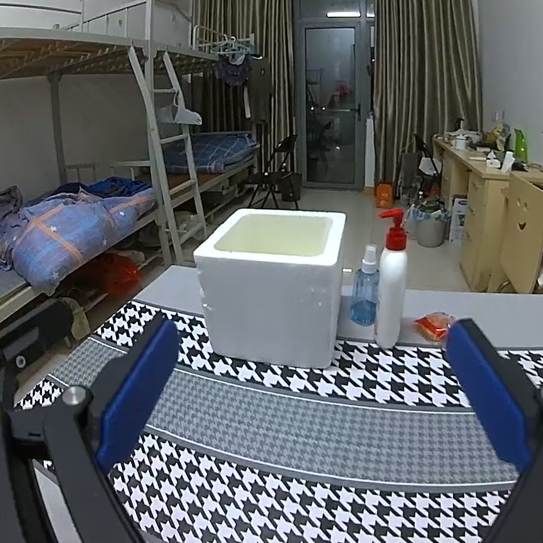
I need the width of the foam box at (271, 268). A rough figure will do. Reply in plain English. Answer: About 17 cm.
